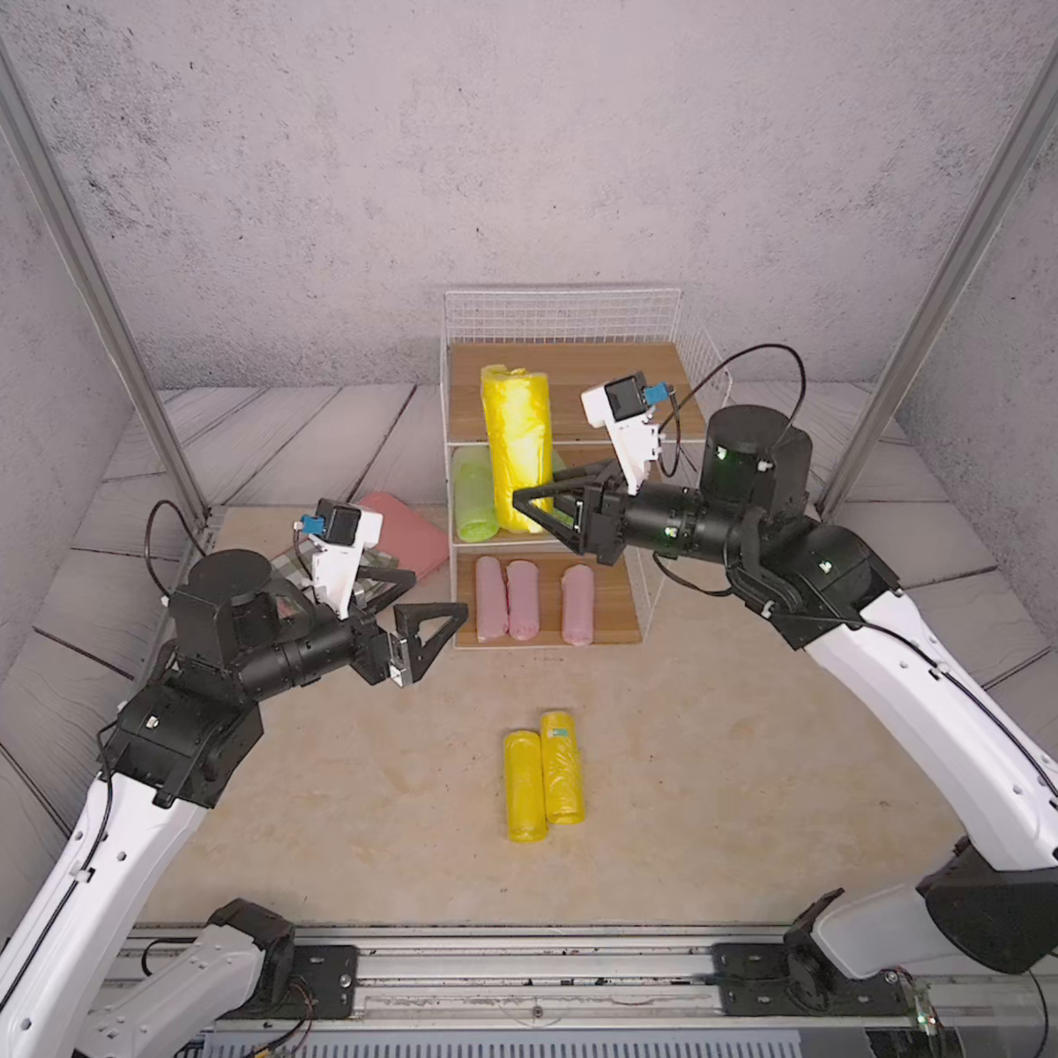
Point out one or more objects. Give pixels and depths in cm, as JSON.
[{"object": "yellow bag roll", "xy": [525, 784], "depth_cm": 85.6}, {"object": "aluminium base rail", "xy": [619, 984], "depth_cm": 75.8}]
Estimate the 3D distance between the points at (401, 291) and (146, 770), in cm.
74.9
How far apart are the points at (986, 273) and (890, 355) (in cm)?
16.4
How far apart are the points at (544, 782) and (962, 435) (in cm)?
76.1
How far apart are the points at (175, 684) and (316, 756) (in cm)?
46.3
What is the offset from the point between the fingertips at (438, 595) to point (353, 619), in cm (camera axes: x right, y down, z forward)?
-6.3, 1.4, -8.6
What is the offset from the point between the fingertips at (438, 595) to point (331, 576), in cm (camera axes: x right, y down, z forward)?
-8.2, -2.0, -8.0
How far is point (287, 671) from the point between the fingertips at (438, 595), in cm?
15.9
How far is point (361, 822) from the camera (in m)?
0.868
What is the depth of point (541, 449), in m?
0.573
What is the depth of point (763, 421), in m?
0.474
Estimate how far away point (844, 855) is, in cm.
84.0
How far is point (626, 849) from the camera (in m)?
0.848
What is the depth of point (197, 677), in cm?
48.2
